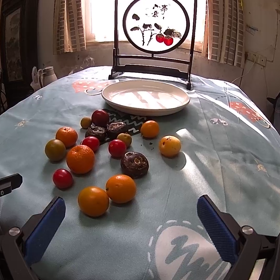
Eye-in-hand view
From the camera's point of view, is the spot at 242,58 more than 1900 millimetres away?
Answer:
No
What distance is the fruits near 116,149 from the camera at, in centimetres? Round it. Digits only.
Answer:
26
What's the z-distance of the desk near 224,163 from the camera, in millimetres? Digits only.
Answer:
257
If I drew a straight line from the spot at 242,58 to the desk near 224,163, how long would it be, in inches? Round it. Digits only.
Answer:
43
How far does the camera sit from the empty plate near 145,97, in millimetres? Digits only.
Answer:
488
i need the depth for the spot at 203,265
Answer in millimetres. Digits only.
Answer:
118
